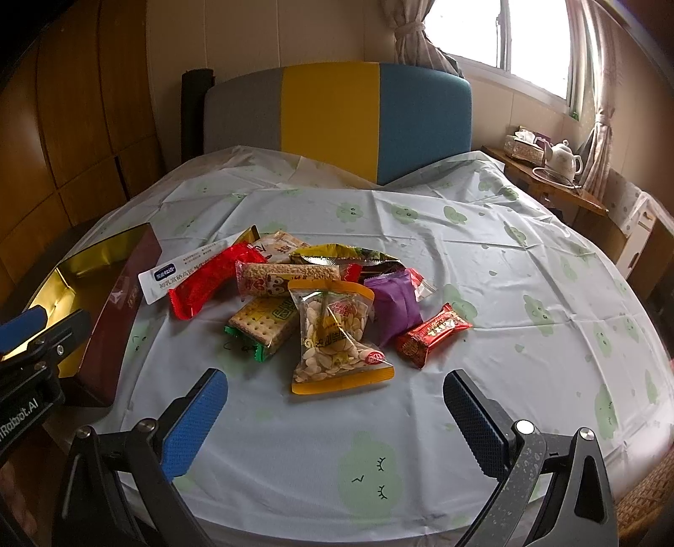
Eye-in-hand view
Which lies at the greater depth: the spot at <414, 154> or the spot at <385, 322>?
the spot at <414, 154>

Given the small red candy located at <431, 334> and the spot at <520, 162>, return the one closer to the camera.
the small red candy located at <431, 334>

How far away does the spot at <375, 348> sit from the point where this was shot?
226 millimeters

Compare the purple pack with the spot at <397, 467>: which one is closer to the camera?
the spot at <397, 467>

How far away does the cracker pack sit from the point where this was shot?
222 millimeters

Find the empty gold-lined tin box. Give the pixel, then the depth in millimeters.
<113, 310>, 200 millimeters

